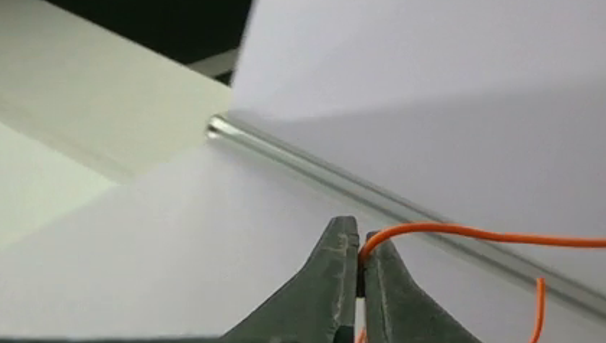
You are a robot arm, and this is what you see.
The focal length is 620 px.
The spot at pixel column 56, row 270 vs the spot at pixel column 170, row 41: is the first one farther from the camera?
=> no
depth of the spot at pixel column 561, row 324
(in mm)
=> Around 720 millimetres.
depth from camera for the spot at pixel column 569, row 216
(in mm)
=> Close to 739 millimetres.
